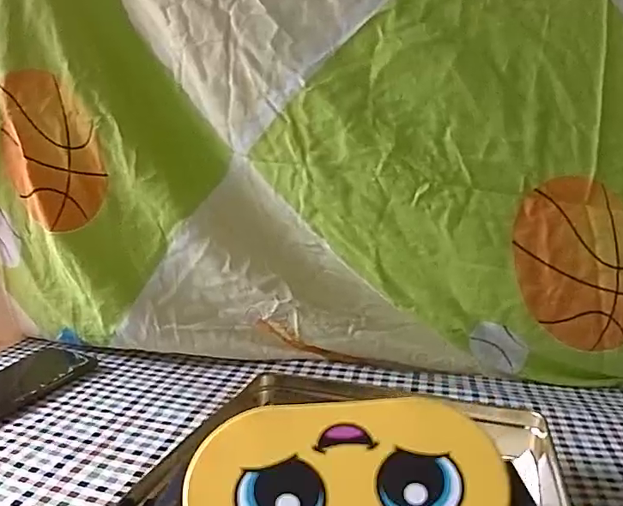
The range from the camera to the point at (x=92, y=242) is 47.4 cm.
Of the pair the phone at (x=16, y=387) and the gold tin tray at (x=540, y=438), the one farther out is the phone.
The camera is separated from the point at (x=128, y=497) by 20.5 cm.
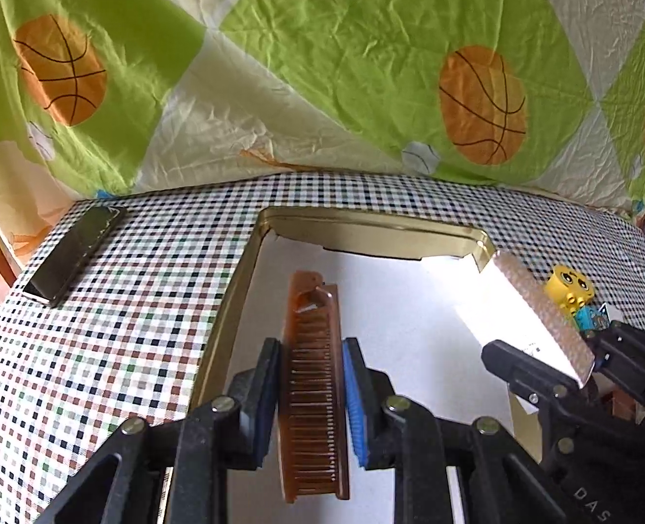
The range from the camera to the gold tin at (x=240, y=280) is 20.0 cm.
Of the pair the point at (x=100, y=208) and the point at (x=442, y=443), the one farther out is the point at (x=100, y=208).
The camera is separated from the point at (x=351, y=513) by 11.6 cm.
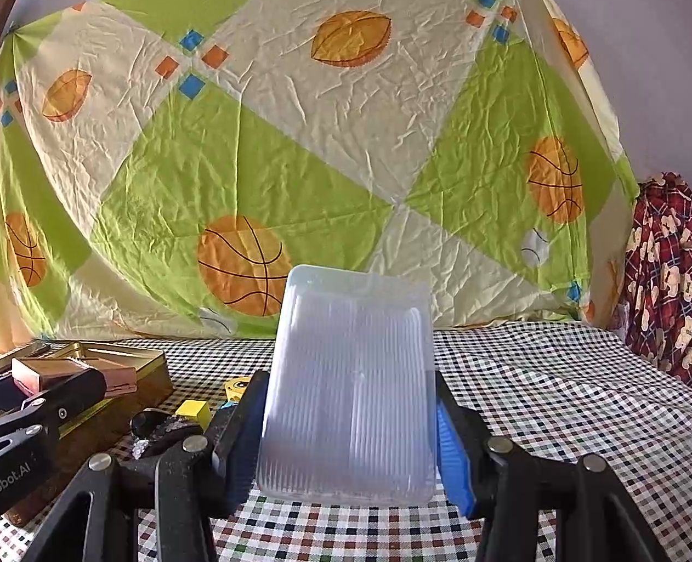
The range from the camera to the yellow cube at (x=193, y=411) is 27.3 cm.
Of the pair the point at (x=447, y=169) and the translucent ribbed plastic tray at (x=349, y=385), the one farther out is the point at (x=447, y=169).
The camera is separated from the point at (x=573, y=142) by 49.2 cm.
